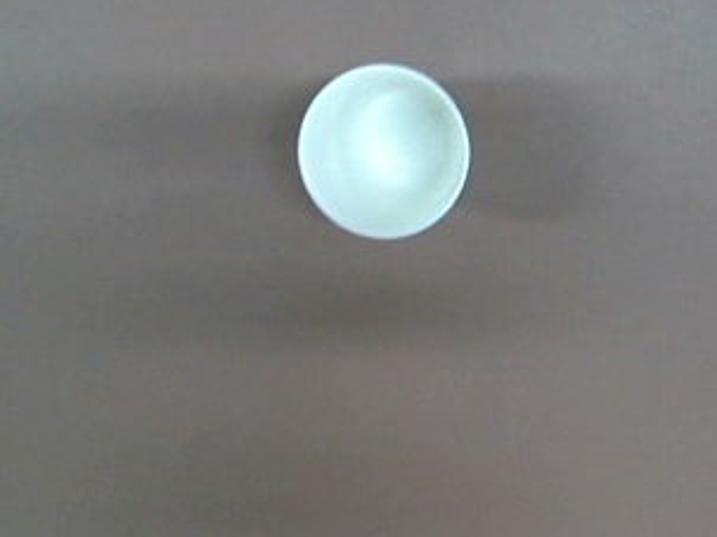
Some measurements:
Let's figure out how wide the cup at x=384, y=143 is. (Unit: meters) Something like 0.077 m.
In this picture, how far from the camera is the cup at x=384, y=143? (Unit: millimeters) 445 mm from the camera.
